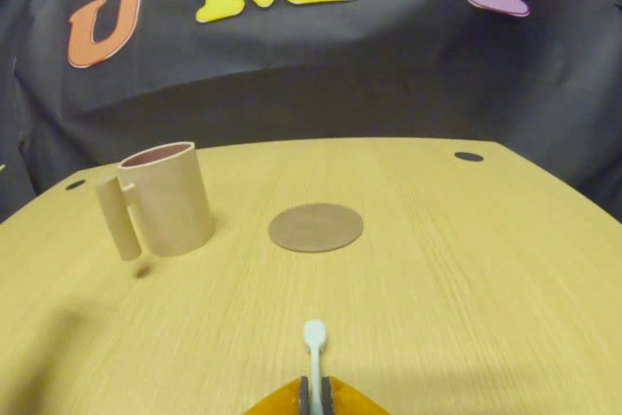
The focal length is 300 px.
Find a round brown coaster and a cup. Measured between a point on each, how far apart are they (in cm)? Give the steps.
Round brown coaster: pixel (312, 226), depth ≈ 30.4 cm
Cup: pixel (152, 191), depth ≈ 23.1 cm
Gap in the image plane ≈ 14.1 cm
Depth gap = 30.4 - 23.1 = 7.3 cm
Straight-line distance = √(gap in the image plane² + depth gap²) = √(14.1² + 7.3²) = 15.9 cm
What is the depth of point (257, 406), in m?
0.111
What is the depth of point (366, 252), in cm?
25.9
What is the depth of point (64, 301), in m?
0.212
